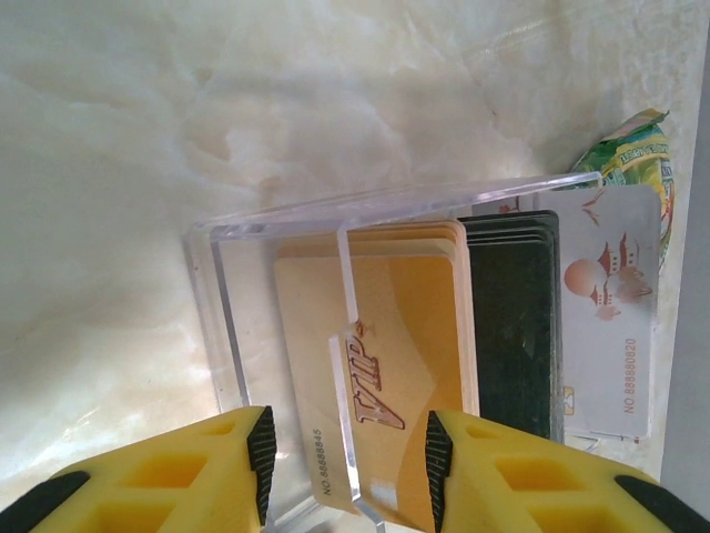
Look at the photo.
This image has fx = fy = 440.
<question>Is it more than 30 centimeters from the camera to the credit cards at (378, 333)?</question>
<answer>no</answer>
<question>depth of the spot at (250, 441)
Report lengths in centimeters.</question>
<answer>approximately 7.6 centimeters</answer>
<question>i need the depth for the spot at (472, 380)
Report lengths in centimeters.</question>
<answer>approximately 11.6 centimeters</answer>
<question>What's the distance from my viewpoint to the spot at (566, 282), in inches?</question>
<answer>approximately 5.9 inches</answer>
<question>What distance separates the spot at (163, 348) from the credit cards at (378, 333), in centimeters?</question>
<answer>approximately 5.9 centimeters</answer>
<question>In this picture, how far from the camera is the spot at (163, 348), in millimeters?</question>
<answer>approximately 119 millimeters</answer>
